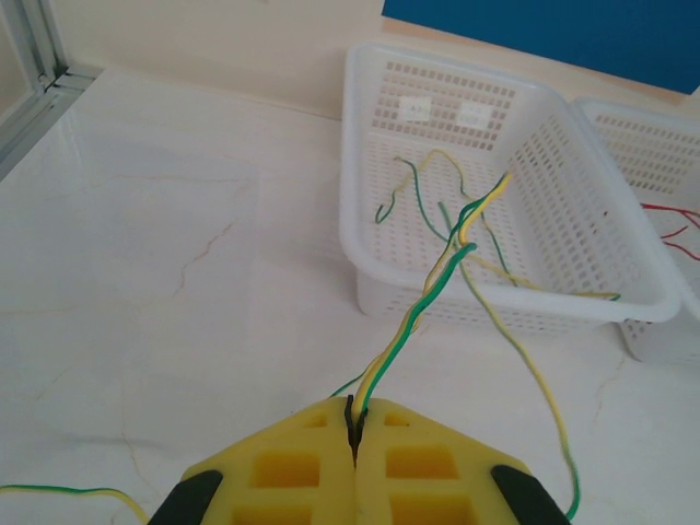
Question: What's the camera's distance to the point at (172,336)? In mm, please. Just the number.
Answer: 322

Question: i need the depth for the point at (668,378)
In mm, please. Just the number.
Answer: 400

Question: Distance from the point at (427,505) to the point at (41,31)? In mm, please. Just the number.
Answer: 653

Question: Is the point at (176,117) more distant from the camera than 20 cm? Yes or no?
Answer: Yes

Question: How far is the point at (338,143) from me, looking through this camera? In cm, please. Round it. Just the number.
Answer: 53

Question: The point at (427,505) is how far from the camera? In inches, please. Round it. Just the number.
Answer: 2

